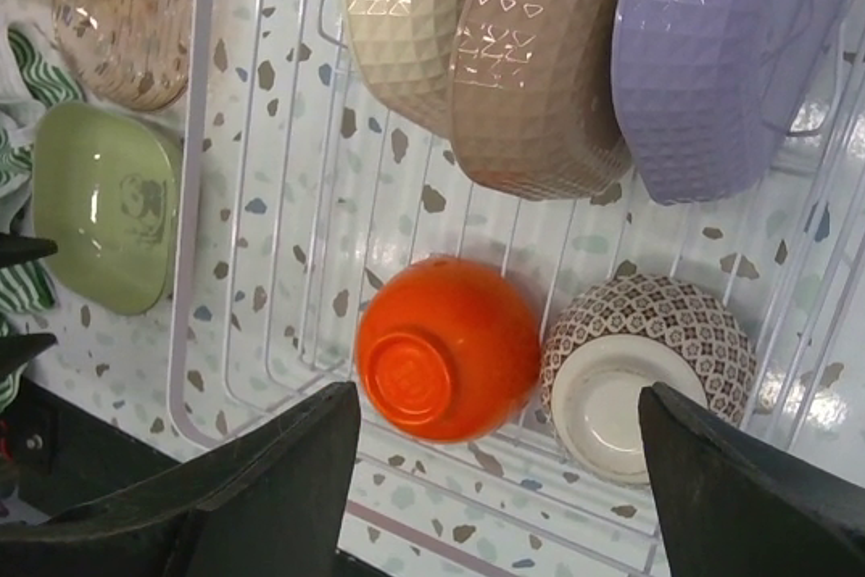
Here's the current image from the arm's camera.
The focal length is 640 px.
Q1. Suppose the image is cut in two down the middle and only the right piece is saved. Is the part of the lilac plate at (732, 7) in the saved piece?
a. no b. yes
A1. b. yes

Q2. Right or left: which direction should I push the tan plate at (123, 12) to close its gap with the photo's centre line?
a. left b. right
A2. b. right

Q3. Is the lilac plate at (732, 7) closer to the image's left edge than to its right edge?
a. yes b. no
A3. b. no

